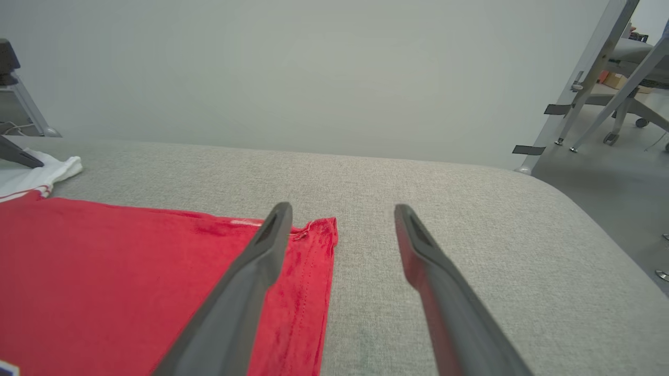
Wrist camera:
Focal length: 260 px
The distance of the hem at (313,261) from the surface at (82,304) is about 15.2 cm.
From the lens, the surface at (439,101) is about 50.4 cm away.
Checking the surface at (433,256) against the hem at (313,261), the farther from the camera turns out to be the hem at (313,261).
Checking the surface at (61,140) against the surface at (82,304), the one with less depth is the surface at (82,304).
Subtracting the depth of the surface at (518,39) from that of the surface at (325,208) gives -17.6 cm.
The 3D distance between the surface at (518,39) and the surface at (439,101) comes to 15.7 cm.
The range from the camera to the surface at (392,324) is 16.3 cm.
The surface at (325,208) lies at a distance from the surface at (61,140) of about 40.1 cm.
